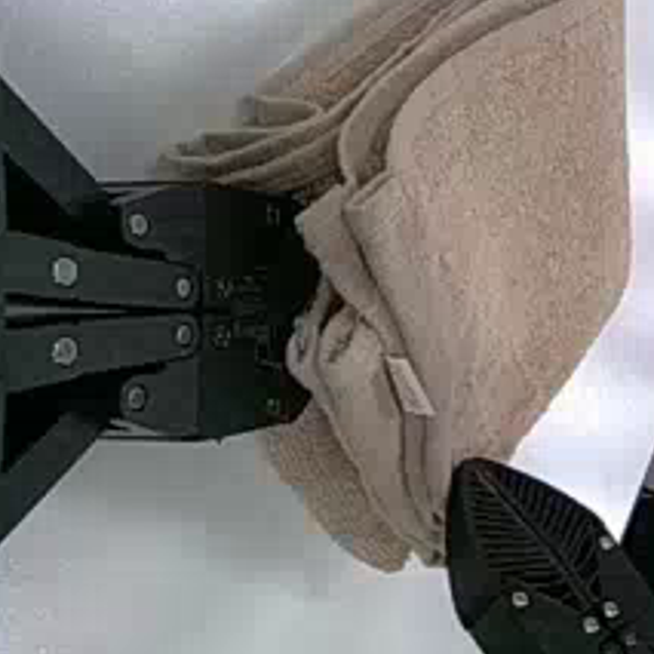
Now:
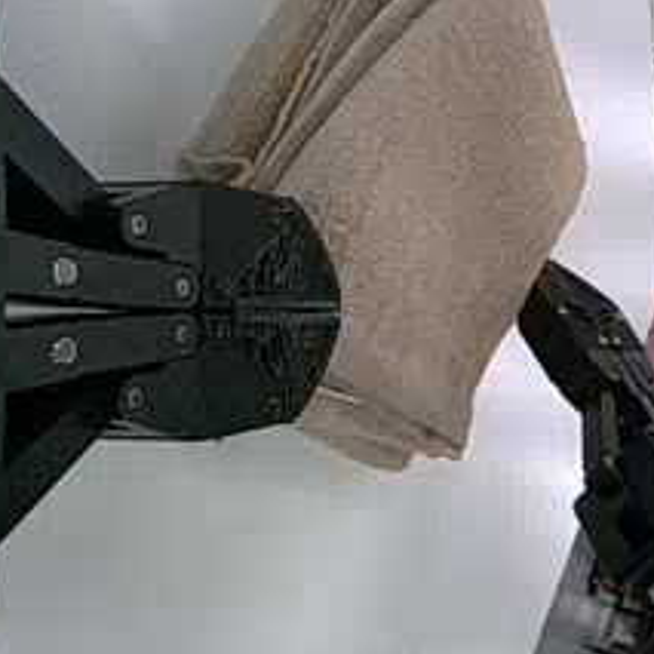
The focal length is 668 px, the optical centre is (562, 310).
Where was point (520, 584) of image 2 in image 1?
hidden
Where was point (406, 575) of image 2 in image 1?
[441, 621]
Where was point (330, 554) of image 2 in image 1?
[367, 598]
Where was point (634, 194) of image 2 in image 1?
out of view
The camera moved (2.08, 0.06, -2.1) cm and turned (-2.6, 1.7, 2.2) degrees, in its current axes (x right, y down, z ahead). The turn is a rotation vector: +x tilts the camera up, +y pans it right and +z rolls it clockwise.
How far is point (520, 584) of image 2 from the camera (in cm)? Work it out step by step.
In image 1: hidden, so can't triangulate
Depth ≈ 59.6 cm
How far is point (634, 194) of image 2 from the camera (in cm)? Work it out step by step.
In image 1: out of view, so can't triangulate
Depth ≈ 66.3 cm
